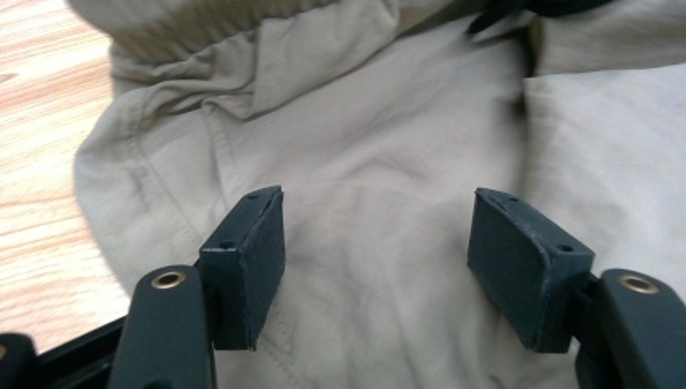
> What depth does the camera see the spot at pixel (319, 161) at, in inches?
4 inches
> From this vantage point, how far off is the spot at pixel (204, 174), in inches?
4 inches
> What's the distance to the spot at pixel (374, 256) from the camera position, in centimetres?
9 centimetres
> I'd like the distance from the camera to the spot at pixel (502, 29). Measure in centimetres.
14 centimetres
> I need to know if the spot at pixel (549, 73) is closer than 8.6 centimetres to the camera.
no
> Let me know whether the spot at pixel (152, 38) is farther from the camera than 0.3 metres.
no
